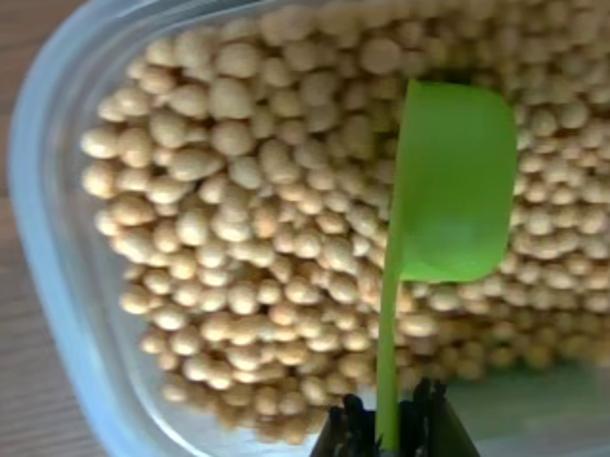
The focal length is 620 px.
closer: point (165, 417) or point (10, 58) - Point (165, 417).
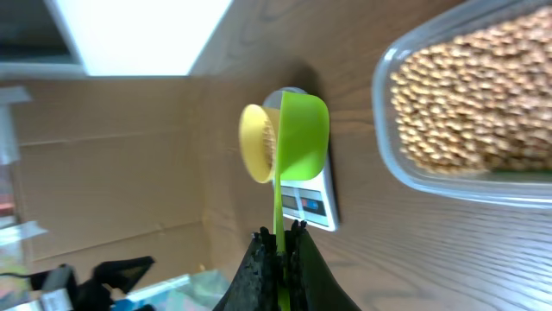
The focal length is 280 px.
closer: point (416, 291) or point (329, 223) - Point (416, 291).
